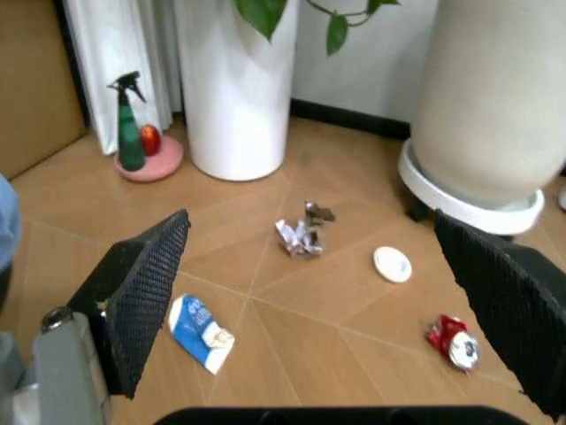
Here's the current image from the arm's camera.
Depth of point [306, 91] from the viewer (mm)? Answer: Depth: 1254 millimeters.
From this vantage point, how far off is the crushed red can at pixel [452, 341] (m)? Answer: Depth: 0.548 meters.
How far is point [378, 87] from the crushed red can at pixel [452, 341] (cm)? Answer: roughly 85.2 centimeters
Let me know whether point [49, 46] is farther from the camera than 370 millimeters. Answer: yes
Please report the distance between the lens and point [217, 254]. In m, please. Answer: 0.714 meters from the camera.
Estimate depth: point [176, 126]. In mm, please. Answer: Roughly 1146 millimeters.
